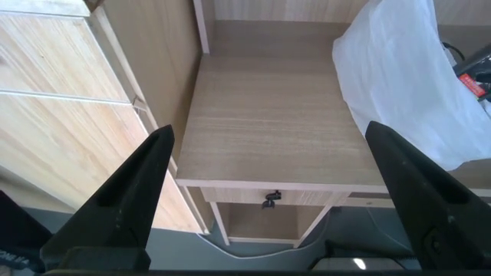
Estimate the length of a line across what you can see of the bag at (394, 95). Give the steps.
Actual size ≈ 16.5 cm
Endpoints: (353, 116), (451, 68)
Size in pixels = √((451 − 353)² + (116 − 68)²) = 109 px
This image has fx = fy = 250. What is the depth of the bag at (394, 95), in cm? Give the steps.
Distance = focal length × actual size / size in pixels = 250 × 16.5 / 109 = 37.8 cm
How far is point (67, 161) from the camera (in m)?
0.557
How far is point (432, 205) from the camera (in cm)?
8.3
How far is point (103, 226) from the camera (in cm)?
7.4
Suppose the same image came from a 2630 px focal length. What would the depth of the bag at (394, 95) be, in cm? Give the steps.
Distance = focal length × actual size / size in pixels = 2630 × 16.5 / 109 = 398.1 cm
